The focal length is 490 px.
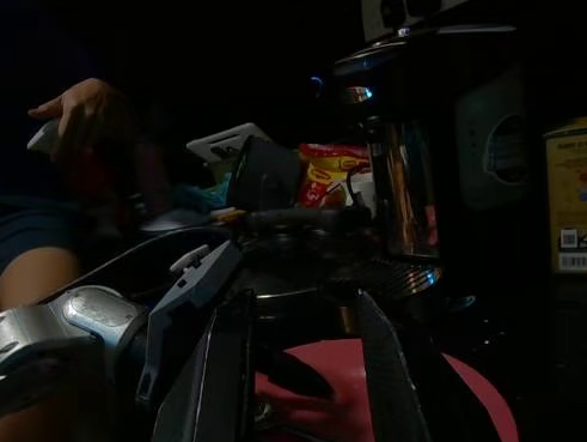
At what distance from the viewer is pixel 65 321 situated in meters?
0.31

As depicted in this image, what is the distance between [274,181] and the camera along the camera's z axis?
850mm

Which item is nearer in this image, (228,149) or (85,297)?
(85,297)

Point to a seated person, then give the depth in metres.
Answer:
(18, 226), 0.846 metres

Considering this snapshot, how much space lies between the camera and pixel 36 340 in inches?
11.20

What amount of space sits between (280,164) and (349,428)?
1.957 ft

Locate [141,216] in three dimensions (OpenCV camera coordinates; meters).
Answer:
(-0.379, -0.013, 1.187)

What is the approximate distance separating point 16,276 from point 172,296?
63.8 cm

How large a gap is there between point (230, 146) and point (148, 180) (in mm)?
216

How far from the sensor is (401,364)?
0.263ft

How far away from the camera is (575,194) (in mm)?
464

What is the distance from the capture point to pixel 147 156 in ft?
3.75

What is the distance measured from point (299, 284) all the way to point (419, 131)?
225 millimetres

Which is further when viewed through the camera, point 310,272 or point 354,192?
point 354,192

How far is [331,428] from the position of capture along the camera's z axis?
32.2 cm

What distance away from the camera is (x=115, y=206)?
46.06 inches

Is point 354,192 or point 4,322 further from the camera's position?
point 354,192

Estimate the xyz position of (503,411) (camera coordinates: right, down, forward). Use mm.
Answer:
(123, 111, 287)
